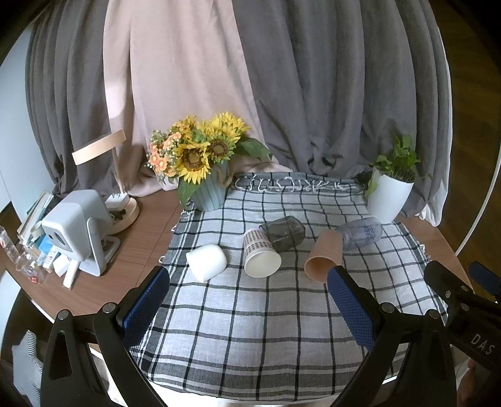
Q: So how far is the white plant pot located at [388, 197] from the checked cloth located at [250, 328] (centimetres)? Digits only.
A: 48.6
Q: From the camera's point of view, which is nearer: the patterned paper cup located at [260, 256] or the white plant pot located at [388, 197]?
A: patterned paper cup
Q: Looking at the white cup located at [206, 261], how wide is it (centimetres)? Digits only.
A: 7.4
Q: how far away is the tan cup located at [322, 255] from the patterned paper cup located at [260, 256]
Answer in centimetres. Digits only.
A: 11.7
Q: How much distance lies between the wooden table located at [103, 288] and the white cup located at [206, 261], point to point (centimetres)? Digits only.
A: 28.4
